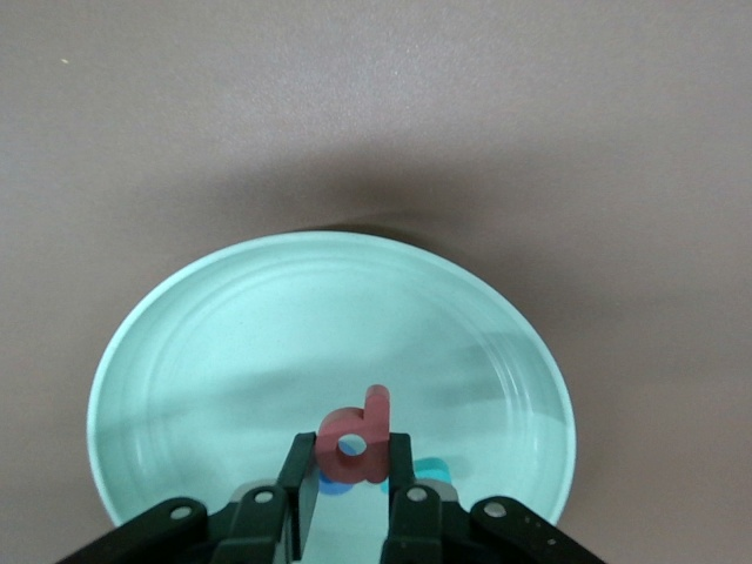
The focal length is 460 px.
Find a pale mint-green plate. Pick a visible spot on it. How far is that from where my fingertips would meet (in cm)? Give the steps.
Where the fingertips would meet: pixel (351, 459), depth ≈ 16.4 cm
Pale mint-green plate: pixel (273, 331), depth ≈ 18.9 cm
Forward = object depth - fingertip depth = 18.9 - 16.4 = 2.5 cm
Right of the fingertips ≈ -3.4 cm
Down from the fingertips ≈ -4.4 cm
Total distance = sqrt(forward^2 + right^2 + down^2) = sqrt(2.5^2 + (-3.4)^2 + (-4.4)^2) = 6.1 cm
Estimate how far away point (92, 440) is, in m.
0.18
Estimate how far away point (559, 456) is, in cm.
18.5
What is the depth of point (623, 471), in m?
0.22
